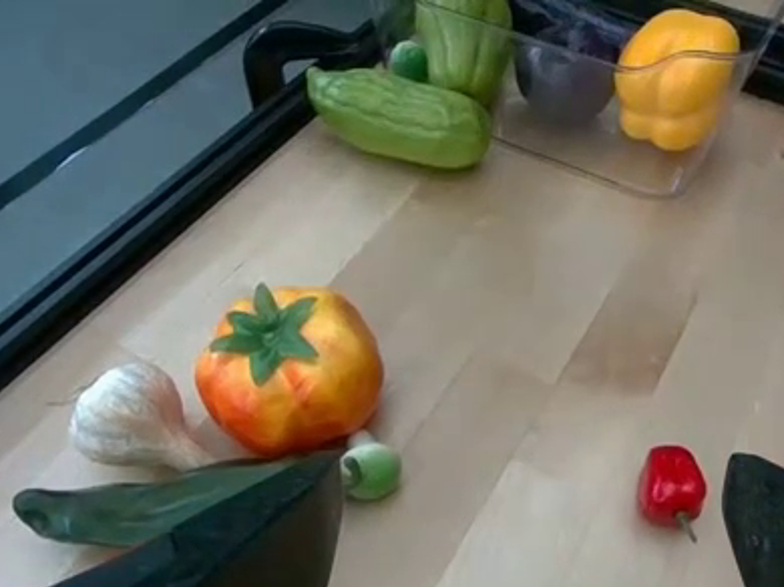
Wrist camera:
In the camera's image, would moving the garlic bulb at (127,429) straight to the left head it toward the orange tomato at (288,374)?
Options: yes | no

no

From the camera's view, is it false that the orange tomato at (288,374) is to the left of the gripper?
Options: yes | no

no

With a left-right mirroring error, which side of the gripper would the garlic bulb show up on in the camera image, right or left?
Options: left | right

right

